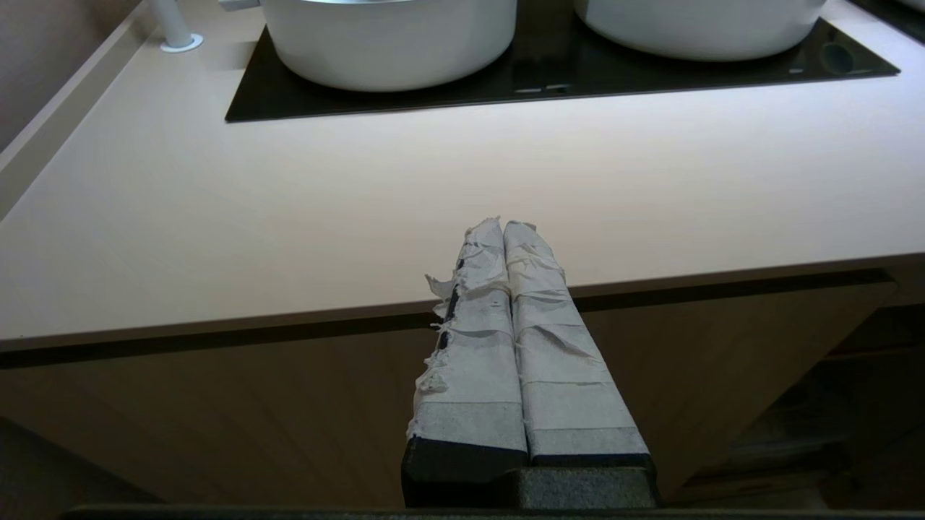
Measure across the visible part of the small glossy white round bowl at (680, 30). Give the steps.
True size ≈ 26.3 cm
Opposite edges: (595, 30), (810, 30)
Apparent size = 810 - 595 = 215 px
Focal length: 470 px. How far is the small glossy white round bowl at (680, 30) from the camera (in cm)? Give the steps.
Distance from the camera = focal length * true size / apparent size = 470 * 26.3 / 215 = 57.5 cm
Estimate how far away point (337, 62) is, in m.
0.524
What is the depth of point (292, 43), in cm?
53.5
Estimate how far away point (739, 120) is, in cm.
51.0
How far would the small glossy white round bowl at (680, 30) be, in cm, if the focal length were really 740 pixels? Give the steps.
Distance from the camera = focal length * true size / apparent size = 740 * 26.3 / 215 = 90.5 cm
